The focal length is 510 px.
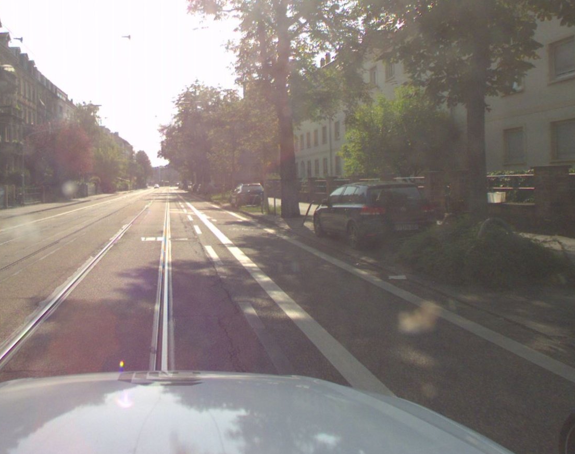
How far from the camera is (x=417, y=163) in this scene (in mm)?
27469

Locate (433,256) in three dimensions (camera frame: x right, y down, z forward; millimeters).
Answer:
(2139, 429, 8959)

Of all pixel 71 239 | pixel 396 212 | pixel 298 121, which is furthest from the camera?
pixel 298 121

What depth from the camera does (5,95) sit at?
45.8 metres

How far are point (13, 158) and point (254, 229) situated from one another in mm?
36076

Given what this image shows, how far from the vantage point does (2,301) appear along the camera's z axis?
639cm

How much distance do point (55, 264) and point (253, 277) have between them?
417 centimetres

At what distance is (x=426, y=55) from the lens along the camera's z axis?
8878mm

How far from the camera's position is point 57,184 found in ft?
158

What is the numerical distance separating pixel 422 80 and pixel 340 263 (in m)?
3.76

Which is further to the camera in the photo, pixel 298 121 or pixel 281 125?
pixel 298 121

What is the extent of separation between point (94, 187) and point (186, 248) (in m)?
67.1

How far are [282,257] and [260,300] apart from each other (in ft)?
14.5

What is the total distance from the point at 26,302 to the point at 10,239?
9.93 meters

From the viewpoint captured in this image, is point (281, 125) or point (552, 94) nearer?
point (281, 125)

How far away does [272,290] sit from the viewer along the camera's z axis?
784 centimetres

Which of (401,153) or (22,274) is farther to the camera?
(401,153)

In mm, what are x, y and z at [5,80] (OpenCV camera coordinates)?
(-27371, -14022, 43515)

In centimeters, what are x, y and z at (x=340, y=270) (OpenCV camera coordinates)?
(84, 78, 1001)

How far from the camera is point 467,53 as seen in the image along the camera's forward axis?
890cm

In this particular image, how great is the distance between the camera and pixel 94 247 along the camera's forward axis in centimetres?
1260

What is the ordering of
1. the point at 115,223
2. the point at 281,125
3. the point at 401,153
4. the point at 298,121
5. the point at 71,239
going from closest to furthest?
the point at 71,239 → the point at 281,125 → the point at 115,223 → the point at 298,121 → the point at 401,153

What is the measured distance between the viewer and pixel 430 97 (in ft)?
30.2
